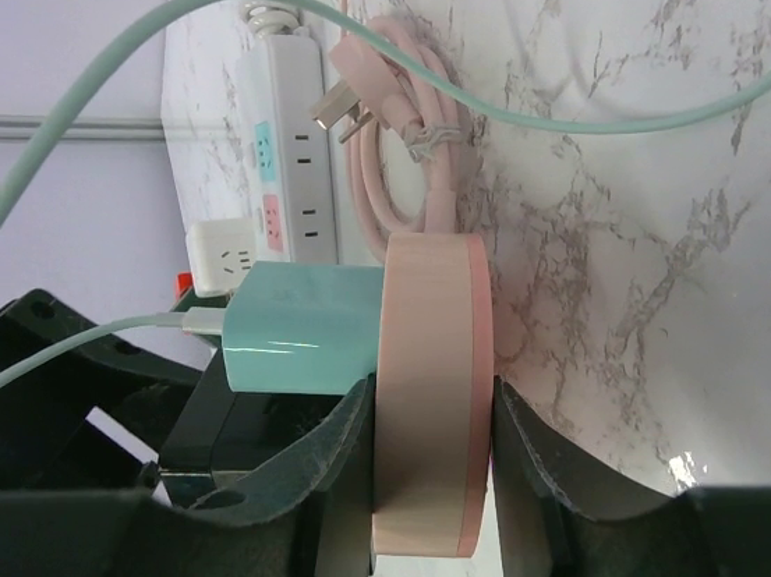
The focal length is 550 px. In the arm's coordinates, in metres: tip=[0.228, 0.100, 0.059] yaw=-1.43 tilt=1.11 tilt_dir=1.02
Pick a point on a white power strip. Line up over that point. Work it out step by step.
White power strip: at (280, 73)
Where the gripper would land: (576, 354)
Gap right in the image ≈ -0.200 m
Gap up in the image ≈ 0.110 m
Image right, in the arm's axes = (cos(yaw), sin(yaw)) = (cos(-1.43), sin(-1.43)) = (0.140, -0.990)
Image up, in the arm's axes = (-sin(yaw), cos(yaw)) = (0.990, 0.140)
Move = gap right × image right + gap up × image up = -0.200 × (0.140, -0.990) + 0.110 × (0.990, 0.140) = (0.081, 0.213) m
Target = tip + move = (0.228, 0.100) + (0.081, 0.213) = (0.309, 0.313) m
Distance to move = √(0.081² + 0.213²) = 0.228 m
Lined up before moving (within 0.02 m)? 0.228 ≥ 0.02, so no
